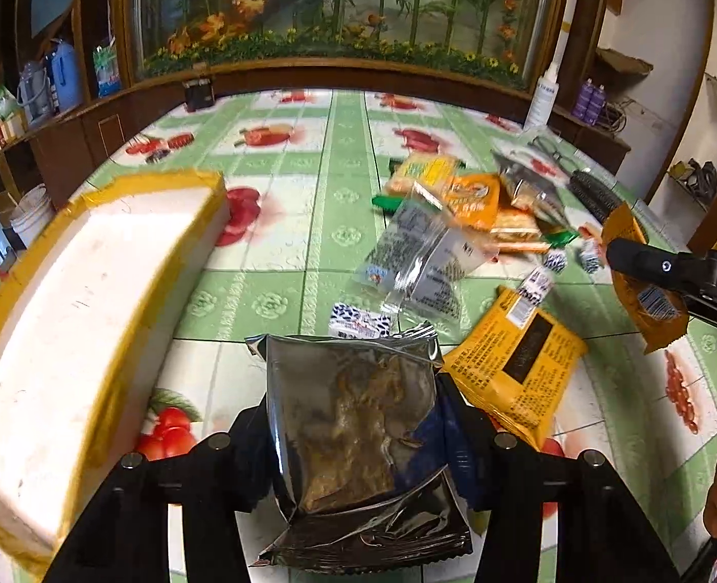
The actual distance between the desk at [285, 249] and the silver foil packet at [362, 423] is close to 16.7 centimetres.
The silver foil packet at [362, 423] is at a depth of 9.0 centimetres.
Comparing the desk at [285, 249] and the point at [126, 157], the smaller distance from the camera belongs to the desk at [285, 249].
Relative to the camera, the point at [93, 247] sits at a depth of 21.5 centimetres.
